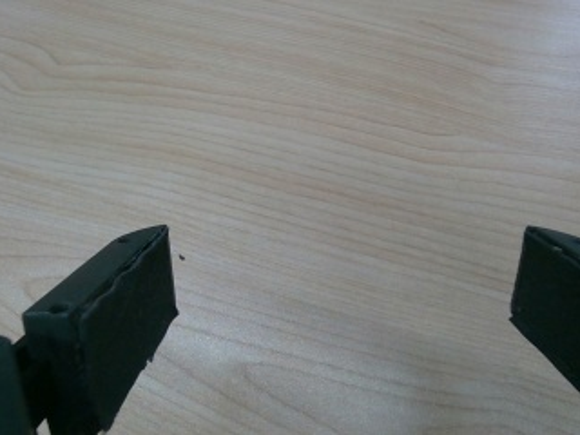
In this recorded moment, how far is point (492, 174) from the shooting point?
0.548 ft

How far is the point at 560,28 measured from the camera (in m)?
0.228

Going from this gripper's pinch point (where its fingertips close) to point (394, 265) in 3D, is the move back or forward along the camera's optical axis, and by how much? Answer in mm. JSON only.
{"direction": "forward", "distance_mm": 33}

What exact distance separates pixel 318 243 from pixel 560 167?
0.114 metres

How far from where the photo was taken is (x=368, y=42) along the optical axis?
0.227 metres

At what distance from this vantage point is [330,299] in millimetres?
139

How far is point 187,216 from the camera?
0.537 feet

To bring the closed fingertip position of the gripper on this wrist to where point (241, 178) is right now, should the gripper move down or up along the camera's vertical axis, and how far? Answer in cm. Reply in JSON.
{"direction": "up", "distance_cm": 2.3}

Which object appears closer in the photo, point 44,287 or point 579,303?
point 579,303

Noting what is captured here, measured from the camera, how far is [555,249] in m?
0.078

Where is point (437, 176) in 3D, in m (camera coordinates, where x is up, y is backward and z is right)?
(0.018, -0.168, 0.064)

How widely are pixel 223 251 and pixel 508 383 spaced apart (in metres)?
0.107

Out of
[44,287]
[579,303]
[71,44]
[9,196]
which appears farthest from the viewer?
[71,44]

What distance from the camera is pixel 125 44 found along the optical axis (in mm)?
239

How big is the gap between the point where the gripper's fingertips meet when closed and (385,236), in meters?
0.047

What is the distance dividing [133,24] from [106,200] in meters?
0.141

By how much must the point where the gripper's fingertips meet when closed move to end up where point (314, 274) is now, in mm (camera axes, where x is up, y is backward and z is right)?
(-15, -34, -5)

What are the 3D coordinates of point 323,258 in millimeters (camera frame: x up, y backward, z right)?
(-15, -149, 13)

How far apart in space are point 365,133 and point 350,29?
9.0 centimetres

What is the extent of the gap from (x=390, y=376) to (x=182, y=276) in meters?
0.081

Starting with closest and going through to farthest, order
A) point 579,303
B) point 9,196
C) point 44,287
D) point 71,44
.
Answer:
point 579,303, point 44,287, point 9,196, point 71,44

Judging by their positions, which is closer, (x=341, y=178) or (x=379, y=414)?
(x=379, y=414)

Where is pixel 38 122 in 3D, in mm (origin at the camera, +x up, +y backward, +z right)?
(48, -202, -126)

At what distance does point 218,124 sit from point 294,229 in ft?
0.238

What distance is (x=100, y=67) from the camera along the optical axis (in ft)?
0.740

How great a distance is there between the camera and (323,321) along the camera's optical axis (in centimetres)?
13.5
